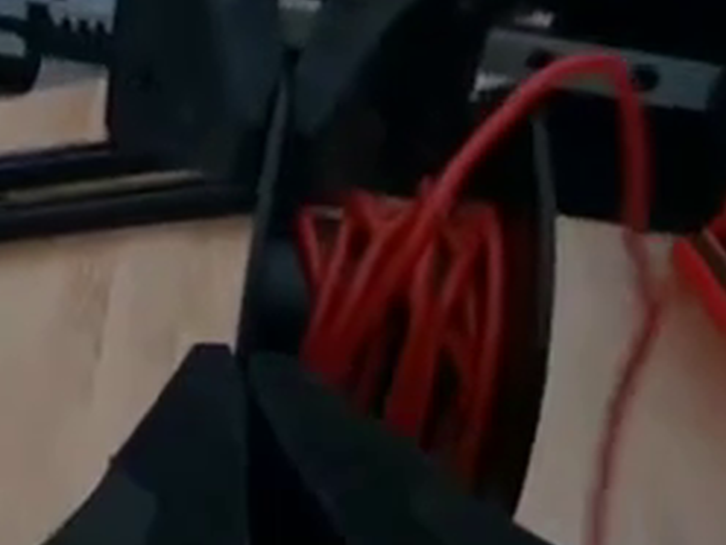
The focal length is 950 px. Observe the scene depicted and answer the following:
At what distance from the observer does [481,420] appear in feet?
0.386

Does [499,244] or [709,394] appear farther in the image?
[709,394]

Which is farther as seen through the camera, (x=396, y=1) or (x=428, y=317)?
(x=396, y=1)

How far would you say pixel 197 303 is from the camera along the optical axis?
529 mm

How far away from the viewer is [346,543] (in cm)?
6.8

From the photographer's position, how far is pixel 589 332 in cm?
49.5

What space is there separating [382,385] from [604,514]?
334 mm

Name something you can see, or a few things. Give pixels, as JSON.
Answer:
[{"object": "red cord", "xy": [408, 320]}]

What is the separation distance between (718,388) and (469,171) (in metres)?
0.372

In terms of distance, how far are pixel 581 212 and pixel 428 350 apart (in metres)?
0.107

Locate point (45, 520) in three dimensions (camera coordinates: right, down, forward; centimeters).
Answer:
(-15.0, 11.8, 43.3)

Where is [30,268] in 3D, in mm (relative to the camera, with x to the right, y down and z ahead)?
(-206, -2, 564)

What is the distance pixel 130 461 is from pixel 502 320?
2.28 inches

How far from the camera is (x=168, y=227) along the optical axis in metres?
0.581

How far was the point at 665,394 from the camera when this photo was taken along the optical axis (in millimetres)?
464

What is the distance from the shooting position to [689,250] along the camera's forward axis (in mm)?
483

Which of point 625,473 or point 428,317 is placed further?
point 625,473

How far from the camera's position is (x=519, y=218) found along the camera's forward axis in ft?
0.417
